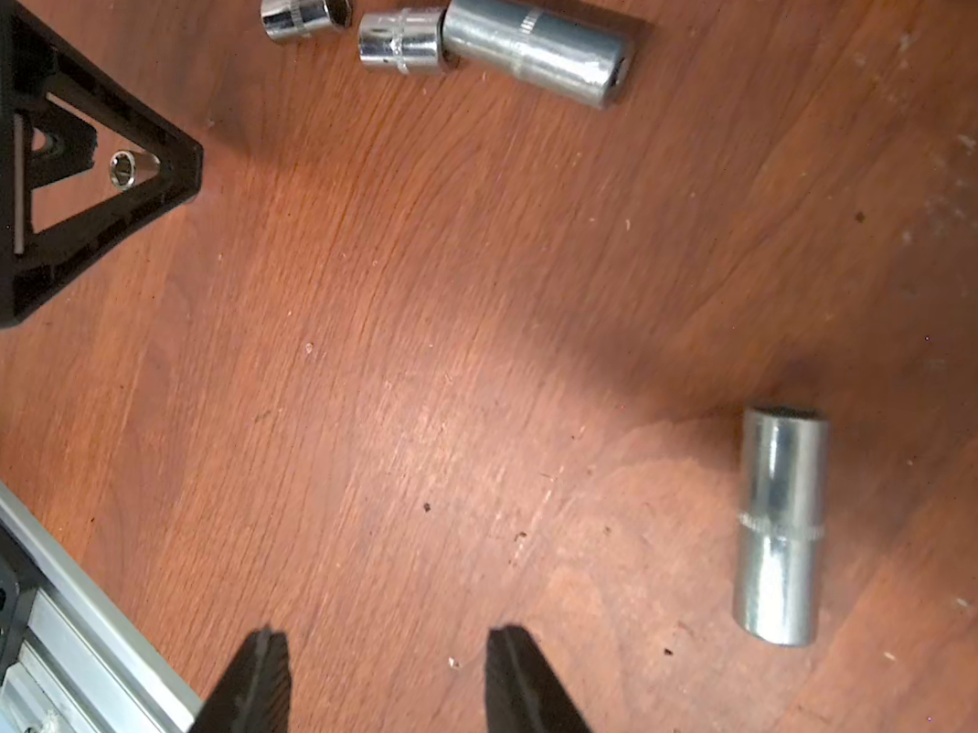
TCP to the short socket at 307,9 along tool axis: 14.5 centimetres
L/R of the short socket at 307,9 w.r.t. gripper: left
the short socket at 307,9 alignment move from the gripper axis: 3.0 centimetres to the left, 8.3 centimetres up
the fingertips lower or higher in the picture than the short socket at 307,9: lower
